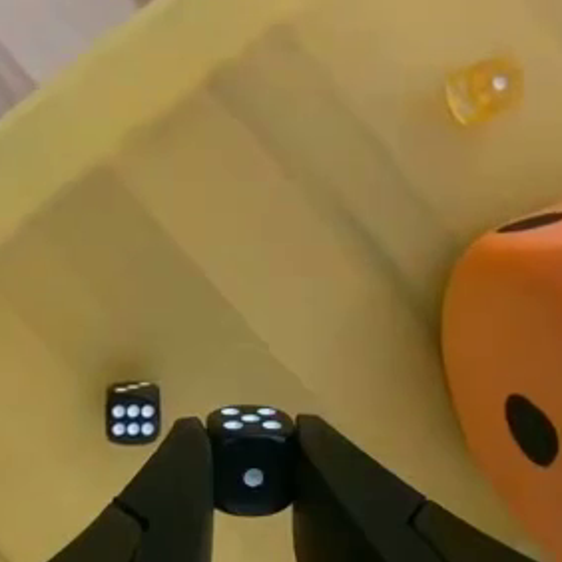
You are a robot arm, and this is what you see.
<question>How far does the camera sit from the small black die at x=132, y=407 in cm?</question>
<answer>16.8 cm</answer>
<question>Tell me the width of the small black die at x=132, y=407 in the real world. (in cm)</question>
<answer>1.4 cm</answer>
<question>distance from camera to the yellow bin in cm?</question>
<answer>17.3 cm</answer>
